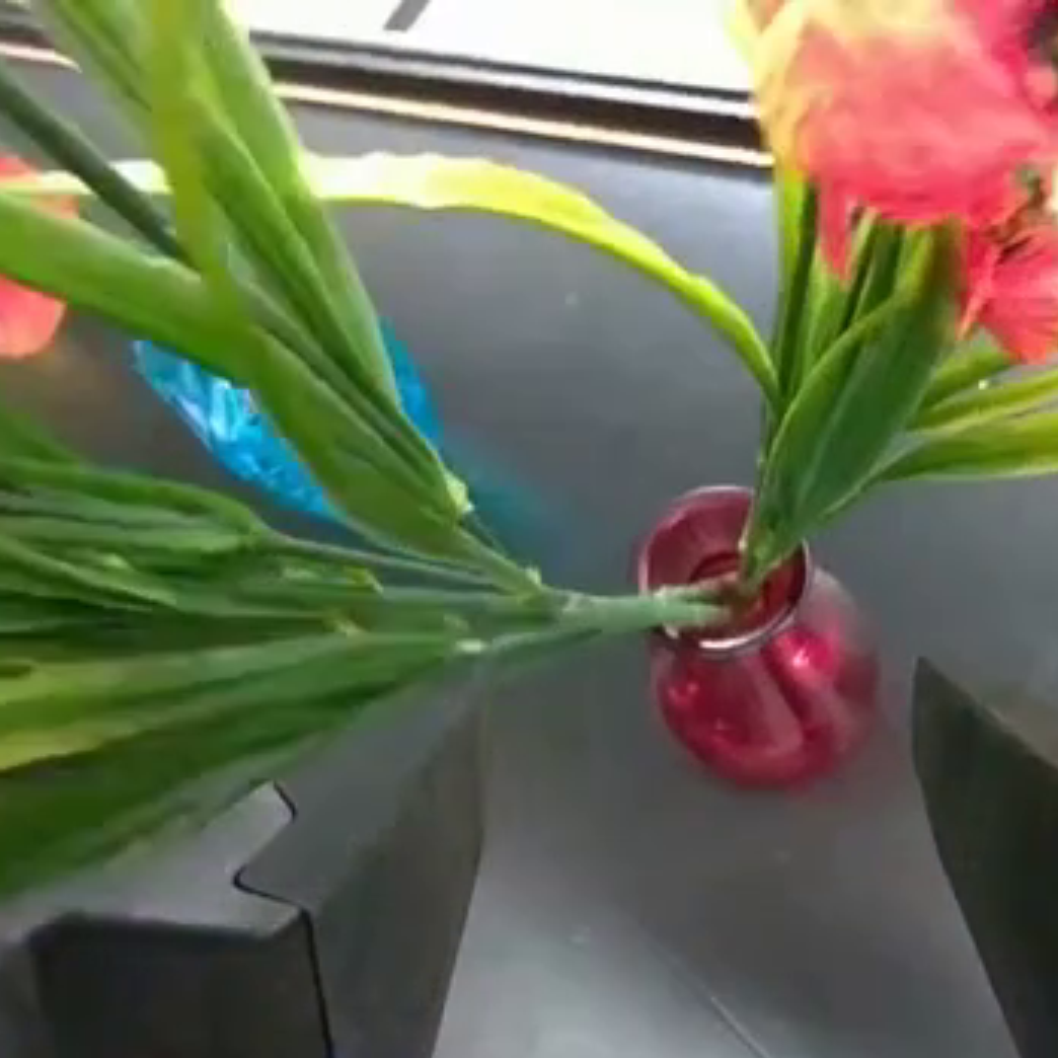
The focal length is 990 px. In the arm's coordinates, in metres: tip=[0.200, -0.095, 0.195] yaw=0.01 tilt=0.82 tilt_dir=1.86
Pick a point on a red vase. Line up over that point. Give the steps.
Red vase: pixel (752, 676)
Where the gripper would land: (873, 875)
Gap right in the image ≈ -0.023 m
Gap up in the image ≈ 0.044 m
Image right, in the arm's axes = (cos(yaw), sin(yaw)) = (cos(0.01), sin(0.01)) = (1.000, 0.010)
Image up, in the arm's axes = (-sin(yaw), cos(yaw)) = (-0.010, 1.000)
Move = gap right × image right + gap up × image up = -0.023 × (1.000, 0.010) + 0.044 × (-0.010, 1.000) = (-0.023, 0.044) m
Goal = tip + move = (0.200, -0.095) + (-0.023, 0.044) = (0.177, -0.051) m
Distance to move = √((-0.023)² + 0.044²) = 0.050 m
Lined up already (within 0.02 m)? 0.050 ≥ 0.02, so no
